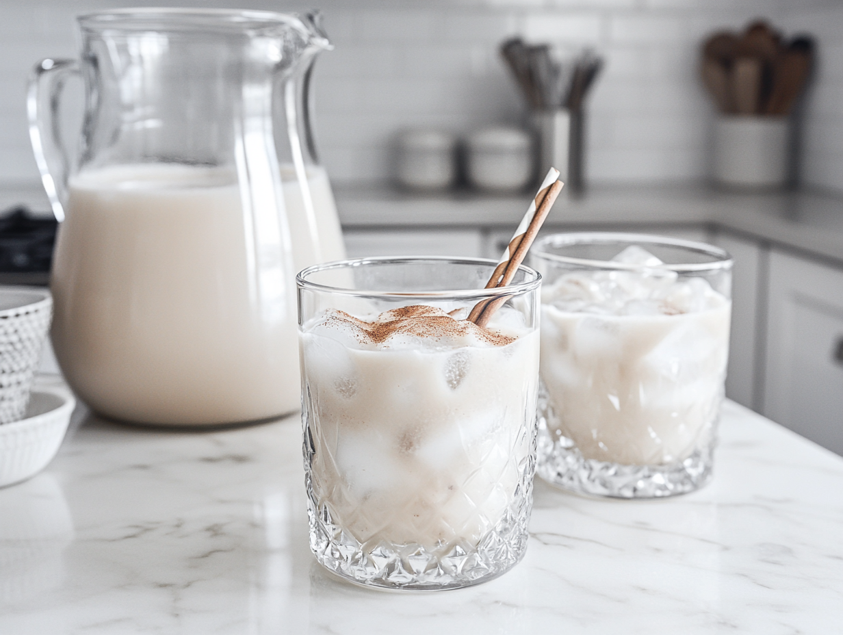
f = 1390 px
Confirm or deny: the milky beverage at pixel column 183, row 293 is wider than 0.1 m. True or false? -> True.
Confirm or deny: the glass pitcher is wider than 0.07 m. True or false? -> True.
longest dimension the glass pitcher
Report lengths in metres. -> Looks like 0.233 m.
